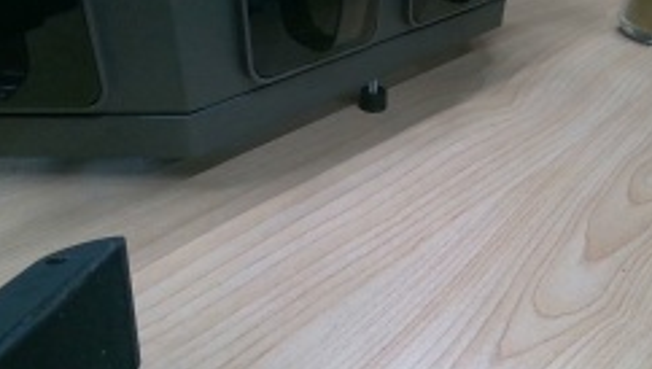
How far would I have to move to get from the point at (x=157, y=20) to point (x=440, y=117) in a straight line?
7.5 in.
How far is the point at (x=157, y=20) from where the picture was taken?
9.6 in.
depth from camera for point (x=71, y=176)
11.7 in.
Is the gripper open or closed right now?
I can't tell for sure, because only one dark piece that may be a gripper finger is in view at the bottom left.
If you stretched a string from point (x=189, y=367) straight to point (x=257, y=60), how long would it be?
5.8 in.
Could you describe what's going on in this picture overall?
A close, slightly blurry view shows a pale surface with a wood-grain pattern. A large dark grey object with rounded rectangular openings or panels takes up the top left, with a small black knob-like piece near its lower edge. A dark, angular piece sticks in at the bottom left, and part of a rounded container shows at the top right corner.
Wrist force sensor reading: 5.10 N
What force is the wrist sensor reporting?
The wrist sensor is reporting 5.10 N.
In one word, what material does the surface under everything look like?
Wood
